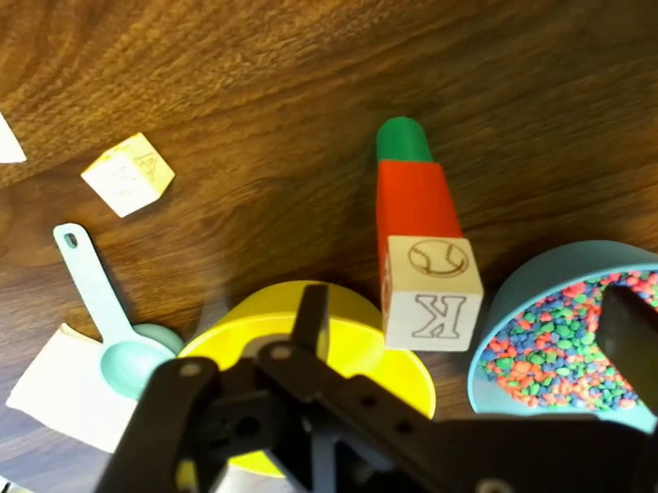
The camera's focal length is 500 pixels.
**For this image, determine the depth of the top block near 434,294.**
161 mm, roughly.

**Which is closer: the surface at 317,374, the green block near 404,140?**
The closer one is the surface at 317,374.

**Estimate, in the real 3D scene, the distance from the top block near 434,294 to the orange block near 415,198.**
They're about 55 mm apart.

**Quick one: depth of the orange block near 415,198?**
The camera is 203 mm from the orange block near 415,198.

